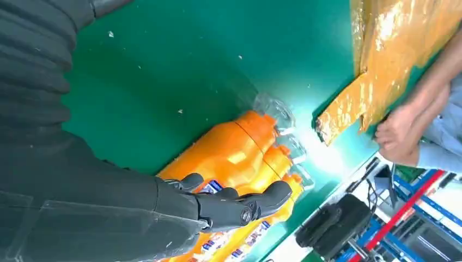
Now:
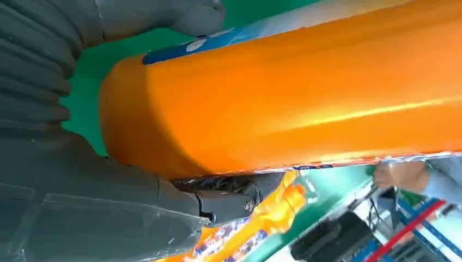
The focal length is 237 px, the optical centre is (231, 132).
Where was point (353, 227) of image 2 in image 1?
[353, 209]
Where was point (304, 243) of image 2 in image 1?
[307, 230]
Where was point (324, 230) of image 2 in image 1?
[325, 215]
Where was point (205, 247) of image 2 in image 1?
[211, 243]
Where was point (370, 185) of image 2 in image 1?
[365, 166]
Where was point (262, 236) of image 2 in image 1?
[265, 227]
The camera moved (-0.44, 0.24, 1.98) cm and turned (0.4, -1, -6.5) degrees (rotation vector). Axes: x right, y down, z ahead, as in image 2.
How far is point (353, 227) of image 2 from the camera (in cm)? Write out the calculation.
Same point in image 1: (353, 209)
Lens distortion: small
With the camera's turn undone = (353, 209) rotated by (-0.4, 1, 6.5) degrees = (349, 225)
Disparity in x = 349 - 353 = -4 px, too small to triangulate
Estimated depth ≈ 82.5 cm
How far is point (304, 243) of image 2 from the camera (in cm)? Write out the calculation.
Same point in image 1: (307, 230)
Lens distortion: small
With the camera's turn undone = (307, 230) rotated by (-0.4, 1, 6.5) degrees = (300, 241)
Disparity in x = 300 - 304 = -4 px, too small to triangulate
Estimated depth ≈ 77.1 cm
